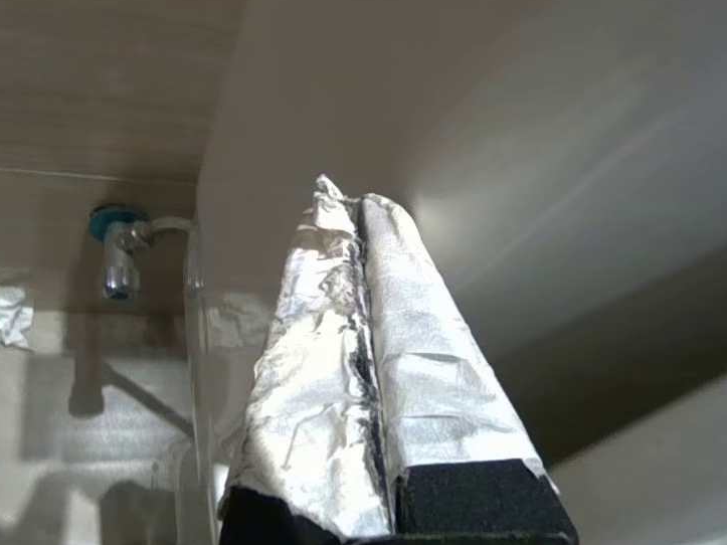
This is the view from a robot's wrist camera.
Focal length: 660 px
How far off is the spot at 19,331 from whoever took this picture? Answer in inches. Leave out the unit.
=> 27.4
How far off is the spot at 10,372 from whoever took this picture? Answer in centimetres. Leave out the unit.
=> 67.5
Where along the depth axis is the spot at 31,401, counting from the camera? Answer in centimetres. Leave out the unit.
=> 66.8
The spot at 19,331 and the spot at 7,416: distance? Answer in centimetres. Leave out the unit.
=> 9.7
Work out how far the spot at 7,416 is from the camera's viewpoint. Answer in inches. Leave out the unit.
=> 25.6
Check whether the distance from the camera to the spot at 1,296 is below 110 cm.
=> Yep.
